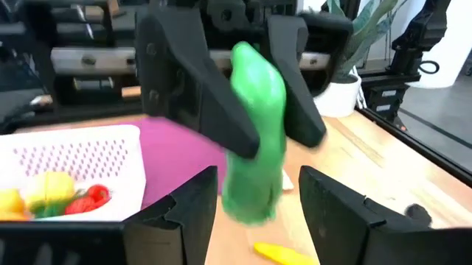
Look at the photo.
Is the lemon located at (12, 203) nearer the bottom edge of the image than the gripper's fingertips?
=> yes
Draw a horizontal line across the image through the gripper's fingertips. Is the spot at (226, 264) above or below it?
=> below
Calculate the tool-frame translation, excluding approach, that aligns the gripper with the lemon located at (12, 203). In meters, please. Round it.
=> left: 0.26 m, down: 0.10 m
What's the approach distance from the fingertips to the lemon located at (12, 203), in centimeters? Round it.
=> 12 cm
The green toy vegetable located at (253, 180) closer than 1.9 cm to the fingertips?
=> yes
